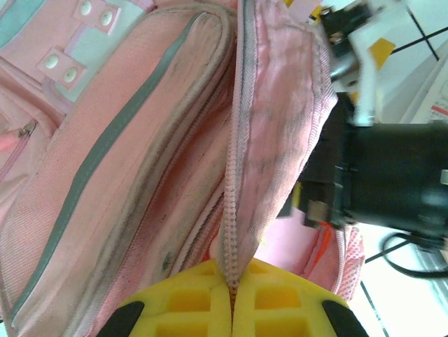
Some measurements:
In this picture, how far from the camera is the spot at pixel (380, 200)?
about 13.2 centimeters
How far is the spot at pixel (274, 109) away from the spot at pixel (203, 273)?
about 5.5 centimeters
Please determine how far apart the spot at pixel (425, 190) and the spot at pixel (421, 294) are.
about 24.1 centimeters
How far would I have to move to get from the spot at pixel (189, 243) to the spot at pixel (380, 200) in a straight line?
about 9.4 centimeters
